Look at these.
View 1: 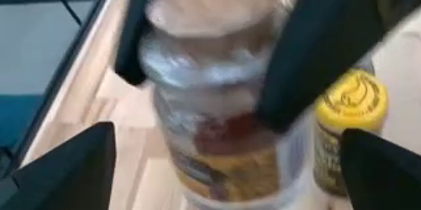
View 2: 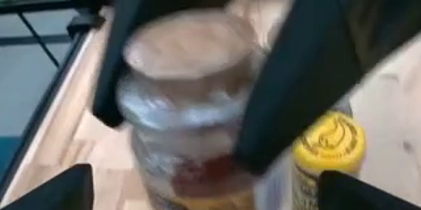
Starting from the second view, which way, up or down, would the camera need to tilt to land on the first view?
Down.
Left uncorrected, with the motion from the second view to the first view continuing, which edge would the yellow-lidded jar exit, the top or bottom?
Top.
